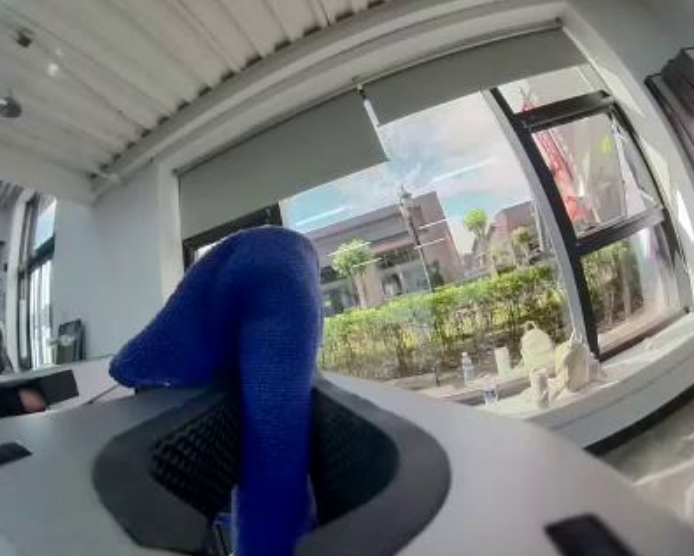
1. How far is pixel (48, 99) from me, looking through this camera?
33.4 in
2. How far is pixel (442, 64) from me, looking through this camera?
59.8 in
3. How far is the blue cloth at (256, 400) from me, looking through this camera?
3.3 in
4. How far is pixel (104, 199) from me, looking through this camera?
75.5 in
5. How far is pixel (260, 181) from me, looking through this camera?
69.6 in
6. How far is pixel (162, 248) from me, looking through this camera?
68.3 in
